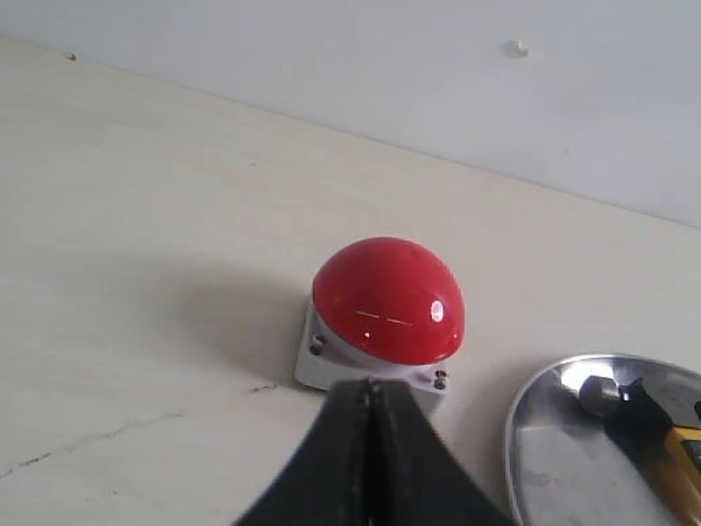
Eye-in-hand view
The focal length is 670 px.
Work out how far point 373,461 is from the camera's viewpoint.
95 mm
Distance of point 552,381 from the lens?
426 mm
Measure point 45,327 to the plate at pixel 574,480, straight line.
299 mm
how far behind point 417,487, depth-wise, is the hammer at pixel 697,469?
287 mm
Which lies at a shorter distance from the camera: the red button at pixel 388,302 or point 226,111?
the red button at pixel 388,302
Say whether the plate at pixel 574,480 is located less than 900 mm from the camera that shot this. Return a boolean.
true
